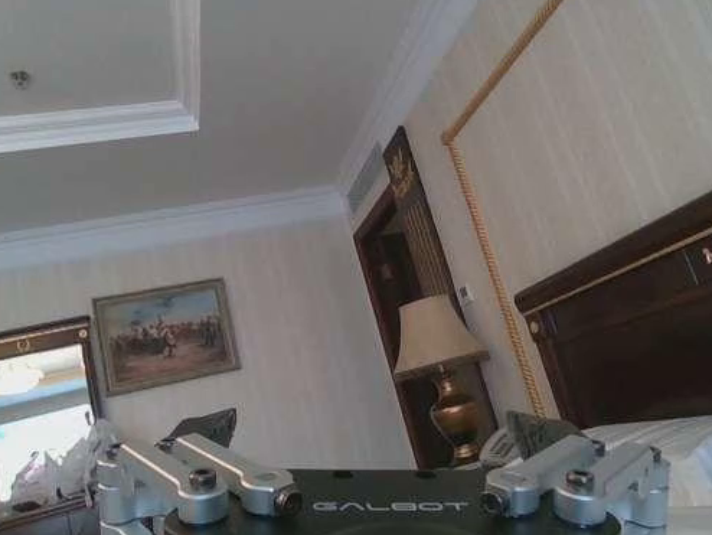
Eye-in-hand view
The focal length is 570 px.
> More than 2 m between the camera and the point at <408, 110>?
yes
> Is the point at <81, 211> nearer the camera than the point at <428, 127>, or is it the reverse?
the point at <428, 127>
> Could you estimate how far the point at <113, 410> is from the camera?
3.28 m
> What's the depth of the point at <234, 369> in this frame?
3.54 m
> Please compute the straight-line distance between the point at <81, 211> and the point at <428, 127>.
2.16 m
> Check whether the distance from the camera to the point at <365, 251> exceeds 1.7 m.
yes
